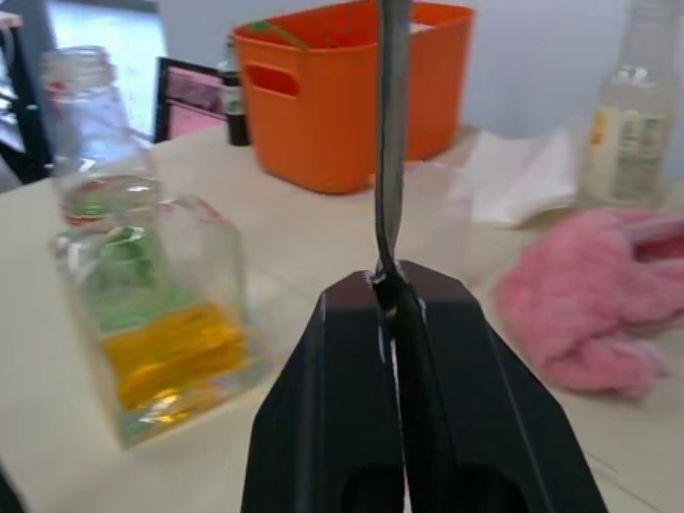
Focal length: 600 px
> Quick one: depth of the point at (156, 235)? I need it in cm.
About 32 centimeters from the camera.
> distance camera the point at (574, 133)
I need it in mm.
It's roughly 522 millimeters from the lens.
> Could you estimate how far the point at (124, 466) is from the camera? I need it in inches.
13 inches from the camera.
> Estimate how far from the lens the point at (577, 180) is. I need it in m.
Looks like 0.52 meters.
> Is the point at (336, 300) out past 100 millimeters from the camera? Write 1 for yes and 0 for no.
0
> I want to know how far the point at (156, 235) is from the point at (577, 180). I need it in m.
Close to 0.37 meters.
